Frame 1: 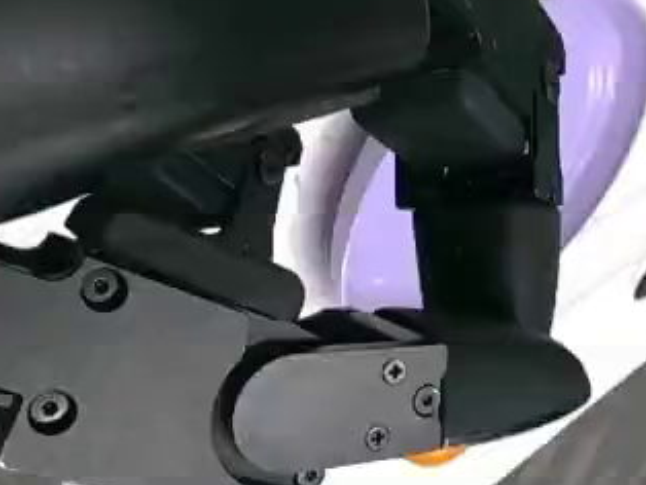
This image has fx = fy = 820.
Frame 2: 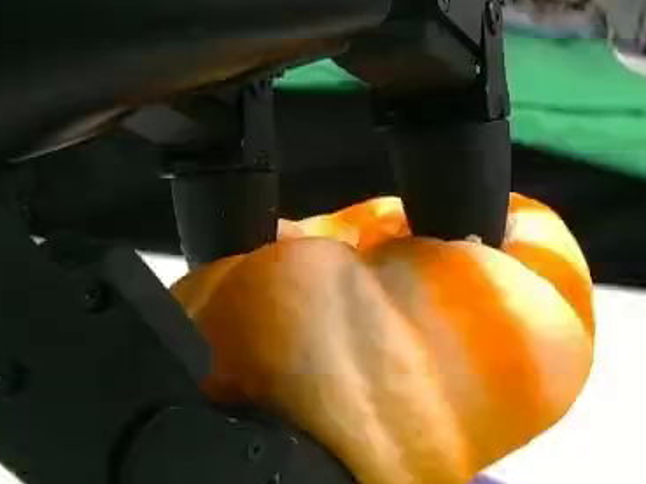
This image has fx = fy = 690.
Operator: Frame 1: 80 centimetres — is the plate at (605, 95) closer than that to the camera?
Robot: yes
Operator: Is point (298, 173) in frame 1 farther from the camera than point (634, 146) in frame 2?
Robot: no
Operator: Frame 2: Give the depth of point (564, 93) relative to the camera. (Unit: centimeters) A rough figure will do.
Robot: 71
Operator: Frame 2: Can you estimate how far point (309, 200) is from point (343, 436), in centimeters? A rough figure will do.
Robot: 56
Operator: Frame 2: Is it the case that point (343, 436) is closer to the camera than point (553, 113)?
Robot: yes
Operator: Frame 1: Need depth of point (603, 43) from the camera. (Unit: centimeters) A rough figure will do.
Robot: 37
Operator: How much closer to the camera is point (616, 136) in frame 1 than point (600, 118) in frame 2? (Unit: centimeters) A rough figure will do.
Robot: 25
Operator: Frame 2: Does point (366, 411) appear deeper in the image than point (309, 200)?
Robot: no
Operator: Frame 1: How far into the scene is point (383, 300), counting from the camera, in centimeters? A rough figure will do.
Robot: 40
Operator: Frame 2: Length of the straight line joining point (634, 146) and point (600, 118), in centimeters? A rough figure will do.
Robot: 4
